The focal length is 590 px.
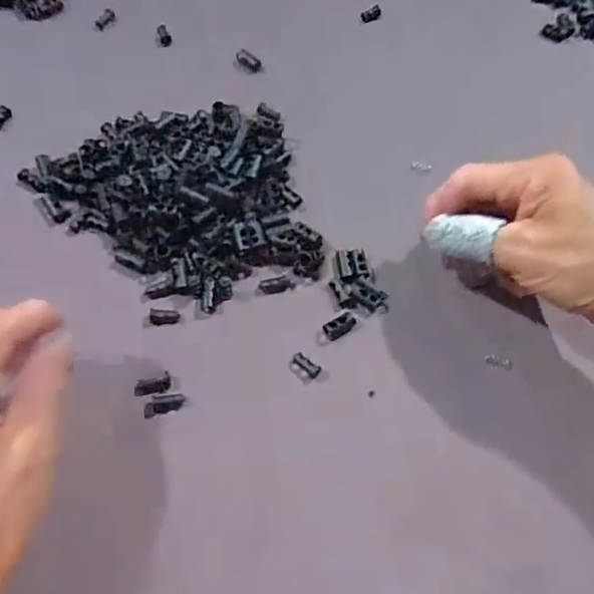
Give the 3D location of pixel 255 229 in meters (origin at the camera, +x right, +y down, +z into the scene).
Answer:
(-0.025, -0.040, 0.355)

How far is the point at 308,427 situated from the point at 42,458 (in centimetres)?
13.2

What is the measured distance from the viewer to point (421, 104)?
50.7 centimetres

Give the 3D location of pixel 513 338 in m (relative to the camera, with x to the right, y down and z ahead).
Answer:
(0.127, 0.024, 0.348)

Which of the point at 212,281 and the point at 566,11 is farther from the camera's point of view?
the point at 566,11

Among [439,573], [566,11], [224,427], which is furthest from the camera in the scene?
[566,11]

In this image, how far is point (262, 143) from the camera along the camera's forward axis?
1.279ft

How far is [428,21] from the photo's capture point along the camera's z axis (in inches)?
20.07

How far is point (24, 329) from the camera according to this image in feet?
0.861

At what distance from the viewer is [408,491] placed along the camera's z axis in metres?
0.298

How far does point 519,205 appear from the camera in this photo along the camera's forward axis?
0.303 metres

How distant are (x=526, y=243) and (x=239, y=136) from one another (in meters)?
0.197

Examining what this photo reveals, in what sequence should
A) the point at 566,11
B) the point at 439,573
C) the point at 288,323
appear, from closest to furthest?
1. the point at 439,573
2. the point at 288,323
3. the point at 566,11

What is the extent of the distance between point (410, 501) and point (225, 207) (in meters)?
0.196

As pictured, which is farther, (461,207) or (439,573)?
(461,207)

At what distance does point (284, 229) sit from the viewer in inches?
14.19

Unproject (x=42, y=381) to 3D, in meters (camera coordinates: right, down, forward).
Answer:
(-0.112, 0.037, 0.261)

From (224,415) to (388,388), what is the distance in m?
0.090

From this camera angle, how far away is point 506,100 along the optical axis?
1.610ft

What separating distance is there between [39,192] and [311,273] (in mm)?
178

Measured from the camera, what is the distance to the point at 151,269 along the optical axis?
35.3 centimetres

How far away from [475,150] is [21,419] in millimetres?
410

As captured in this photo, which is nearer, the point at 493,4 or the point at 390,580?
the point at 390,580
